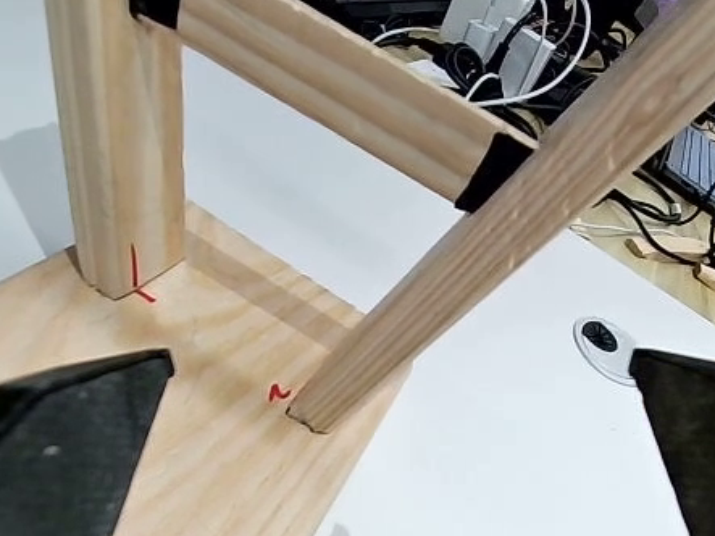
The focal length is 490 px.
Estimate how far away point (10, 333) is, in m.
0.155
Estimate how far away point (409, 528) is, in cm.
19.1
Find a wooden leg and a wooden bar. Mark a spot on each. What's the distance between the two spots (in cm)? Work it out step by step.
Wooden leg: at (115, 62), depth ≈ 13.6 cm
Wooden bar: at (255, 29), depth ≈ 12.8 cm
Difference across the image ≈ 4.2 cm
Depth difference = 13.6 − 12.8 = 0.8 cm
Total distance = √(difference across the image² + depth difference²) = √(4.2² + 0.8²) = 4.3 cm
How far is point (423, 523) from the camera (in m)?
0.194
